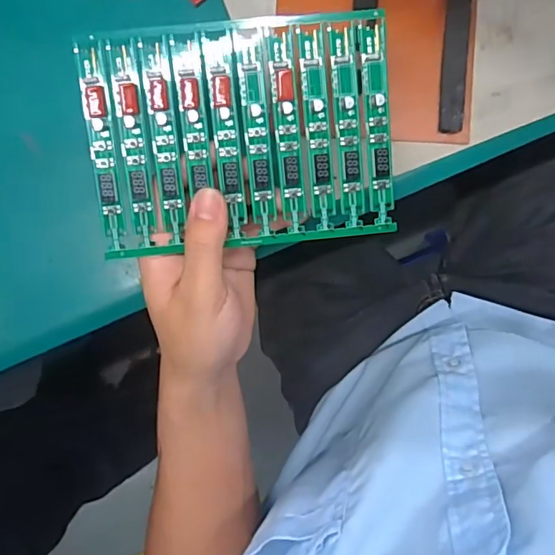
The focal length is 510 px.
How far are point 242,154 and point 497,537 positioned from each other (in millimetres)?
229

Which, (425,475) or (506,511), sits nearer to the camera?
(506,511)

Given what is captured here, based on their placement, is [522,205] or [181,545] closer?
[181,545]

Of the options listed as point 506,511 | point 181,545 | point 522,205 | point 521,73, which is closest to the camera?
point 506,511

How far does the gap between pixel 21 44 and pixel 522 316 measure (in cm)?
47.3

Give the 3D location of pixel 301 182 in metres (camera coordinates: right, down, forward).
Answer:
(0.014, -0.055, 0.281)

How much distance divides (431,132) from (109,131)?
20.2 cm

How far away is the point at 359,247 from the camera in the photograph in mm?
588

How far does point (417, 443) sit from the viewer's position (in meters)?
0.339

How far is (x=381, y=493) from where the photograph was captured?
30.7cm

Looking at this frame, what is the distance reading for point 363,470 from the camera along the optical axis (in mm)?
326

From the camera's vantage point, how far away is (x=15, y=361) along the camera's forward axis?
1.266 feet

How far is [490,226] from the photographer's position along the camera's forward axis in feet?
1.881

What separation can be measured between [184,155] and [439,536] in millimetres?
240

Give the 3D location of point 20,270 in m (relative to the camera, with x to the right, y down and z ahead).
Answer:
(-0.189, -0.008, 0.380)

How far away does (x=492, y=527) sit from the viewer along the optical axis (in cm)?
26.1

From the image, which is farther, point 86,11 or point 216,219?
point 86,11

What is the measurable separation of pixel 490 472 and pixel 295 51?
0.270 meters

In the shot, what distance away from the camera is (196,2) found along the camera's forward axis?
0.331 metres

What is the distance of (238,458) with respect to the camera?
0.381 m

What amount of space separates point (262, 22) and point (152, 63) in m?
0.063

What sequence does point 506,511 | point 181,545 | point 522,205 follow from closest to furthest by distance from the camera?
point 506,511, point 181,545, point 522,205

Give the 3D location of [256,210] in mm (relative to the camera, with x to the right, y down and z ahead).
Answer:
(-11, -40, 285)
